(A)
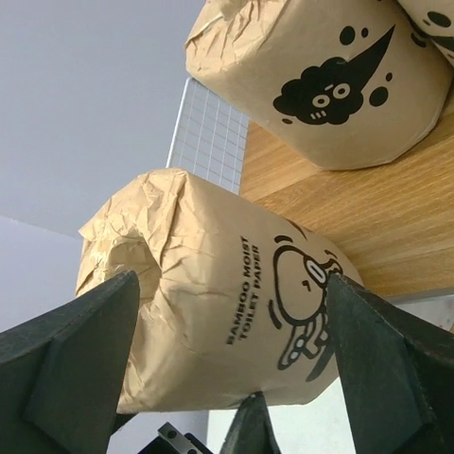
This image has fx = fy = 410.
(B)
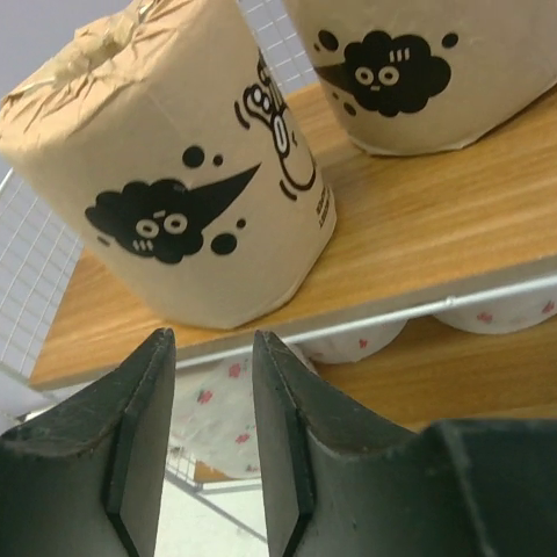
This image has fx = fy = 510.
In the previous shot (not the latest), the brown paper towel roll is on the right.
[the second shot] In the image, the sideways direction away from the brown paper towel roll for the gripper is right.
